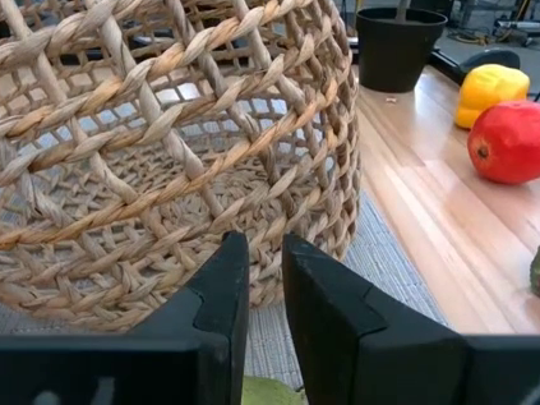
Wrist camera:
side offset the red fruit seen at (516, 142)	Right by 9.4 inches
axial distance tip to the red fruit seen at (516, 142)	9.8 inches
